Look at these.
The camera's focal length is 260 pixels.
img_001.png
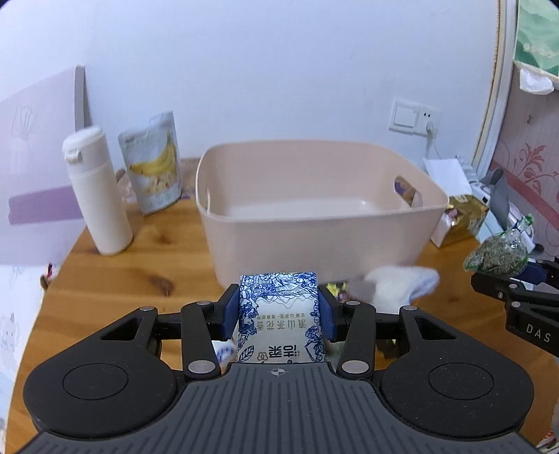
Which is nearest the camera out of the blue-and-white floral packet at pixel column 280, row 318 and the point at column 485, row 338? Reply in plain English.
The blue-and-white floral packet at pixel column 280, row 318, it seems.
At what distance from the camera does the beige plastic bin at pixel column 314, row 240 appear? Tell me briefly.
About 237 millimeters.
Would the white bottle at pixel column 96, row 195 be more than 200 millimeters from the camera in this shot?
Yes
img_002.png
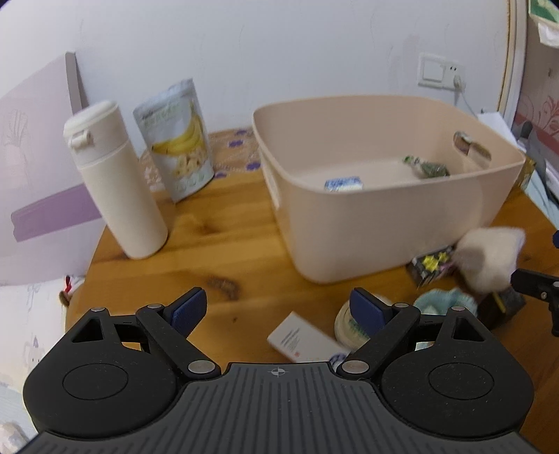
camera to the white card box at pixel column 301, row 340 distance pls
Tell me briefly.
189 millimeters.
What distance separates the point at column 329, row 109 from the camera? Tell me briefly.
About 308 millimeters.
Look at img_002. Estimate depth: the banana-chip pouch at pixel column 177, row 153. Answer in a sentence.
It's roughly 328 millimeters from the lens.
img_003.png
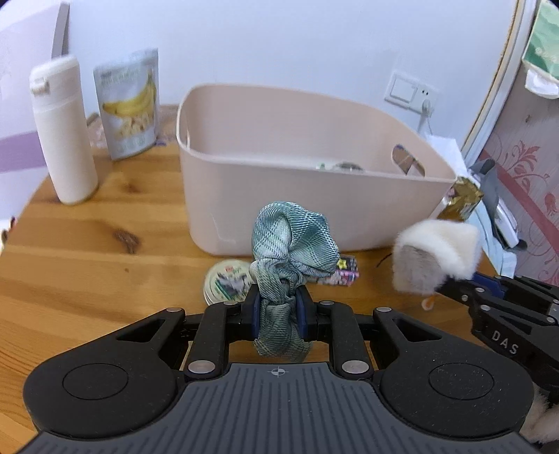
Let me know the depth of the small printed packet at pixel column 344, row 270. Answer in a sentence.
Its depth is about 243 millimeters.
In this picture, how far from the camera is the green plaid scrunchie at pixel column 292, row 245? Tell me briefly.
133 millimeters, roughly.
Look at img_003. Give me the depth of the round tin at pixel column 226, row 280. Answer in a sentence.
The depth is 213 millimeters.
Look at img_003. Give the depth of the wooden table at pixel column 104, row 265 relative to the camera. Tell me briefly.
Roughly 215 millimeters from the viewpoint.
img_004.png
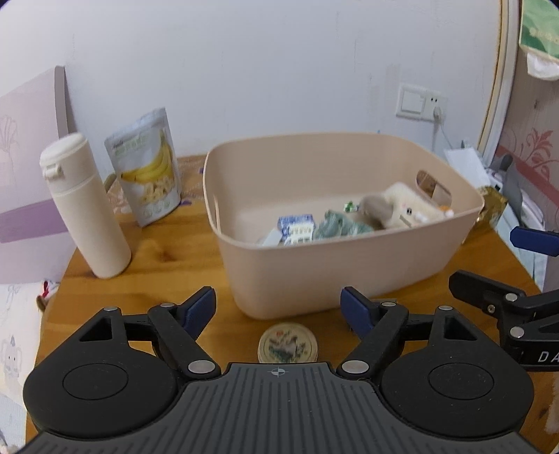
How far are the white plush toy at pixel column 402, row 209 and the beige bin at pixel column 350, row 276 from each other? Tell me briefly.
approx 117 millimeters
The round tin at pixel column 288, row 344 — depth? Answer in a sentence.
That's 214 millimeters.
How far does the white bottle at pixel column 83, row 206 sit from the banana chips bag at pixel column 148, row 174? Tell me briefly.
approx 136 millimeters
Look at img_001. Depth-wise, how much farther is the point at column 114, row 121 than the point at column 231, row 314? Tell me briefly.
Looks like 397 millimeters.
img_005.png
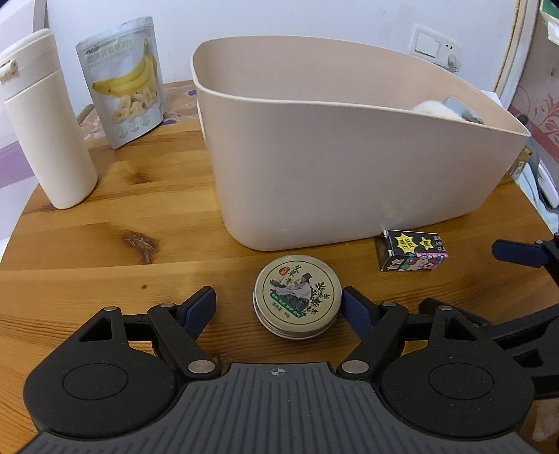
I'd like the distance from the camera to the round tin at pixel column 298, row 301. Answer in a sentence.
It's roughly 134 millimeters from the lens.
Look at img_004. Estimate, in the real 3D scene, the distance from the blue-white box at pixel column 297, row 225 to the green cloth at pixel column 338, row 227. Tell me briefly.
Best guess: 100 millimeters.
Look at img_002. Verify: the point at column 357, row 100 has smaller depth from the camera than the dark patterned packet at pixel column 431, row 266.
No
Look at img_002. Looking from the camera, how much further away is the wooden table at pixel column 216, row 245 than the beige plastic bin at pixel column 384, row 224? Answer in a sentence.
The wooden table at pixel column 216, row 245 is farther by 113 millimeters.
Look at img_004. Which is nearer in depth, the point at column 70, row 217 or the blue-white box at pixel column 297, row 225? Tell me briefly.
The point at column 70, row 217.
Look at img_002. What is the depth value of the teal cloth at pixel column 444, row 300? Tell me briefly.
Somewhere near 160 millimeters.
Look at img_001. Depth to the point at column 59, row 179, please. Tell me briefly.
471 millimeters, roughly.
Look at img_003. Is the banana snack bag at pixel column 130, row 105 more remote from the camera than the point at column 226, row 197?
Yes
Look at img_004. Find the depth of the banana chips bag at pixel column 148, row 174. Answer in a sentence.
Its depth is about 343 millimeters.
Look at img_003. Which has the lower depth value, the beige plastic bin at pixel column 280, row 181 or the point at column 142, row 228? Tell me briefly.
The beige plastic bin at pixel column 280, row 181.
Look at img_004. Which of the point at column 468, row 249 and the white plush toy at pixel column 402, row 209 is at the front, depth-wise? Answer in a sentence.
The white plush toy at pixel column 402, row 209 is nearer.
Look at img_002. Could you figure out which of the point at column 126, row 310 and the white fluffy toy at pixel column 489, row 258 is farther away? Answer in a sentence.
The point at column 126, row 310 is deeper.
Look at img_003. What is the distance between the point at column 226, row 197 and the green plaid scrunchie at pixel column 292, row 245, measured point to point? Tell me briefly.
Looks like 74 millimeters.
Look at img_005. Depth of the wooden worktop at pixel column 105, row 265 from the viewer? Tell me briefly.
171 millimeters, roughly.
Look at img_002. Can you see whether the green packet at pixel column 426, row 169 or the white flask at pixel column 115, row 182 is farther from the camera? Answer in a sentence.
The more distant is the green packet.
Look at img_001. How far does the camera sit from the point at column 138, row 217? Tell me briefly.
407 millimeters from the camera.
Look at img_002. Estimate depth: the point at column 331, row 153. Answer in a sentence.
I'd say 351 millimeters.
